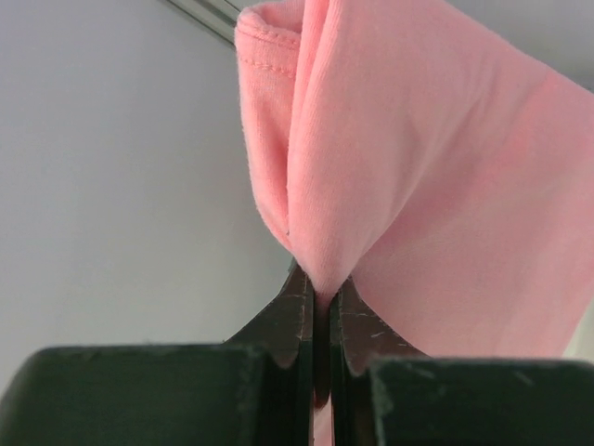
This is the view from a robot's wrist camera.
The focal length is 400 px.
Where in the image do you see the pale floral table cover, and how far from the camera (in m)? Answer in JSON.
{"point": null, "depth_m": null}
Please compute the straight-line distance between the surface at (118, 370) and the surface at (200, 82). I need it in m. Answer in JSON.
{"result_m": 0.469}
Which one's nearer, the surface at (507, 166) or the surface at (457, 81)? Answer in JSON.
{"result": "surface at (457, 81)"}
Compare the depth of the surface at (384, 117) and the pink t-shirt at (443, 186); which is closer to the camera? Answer in JSON.
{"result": "surface at (384, 117)"}
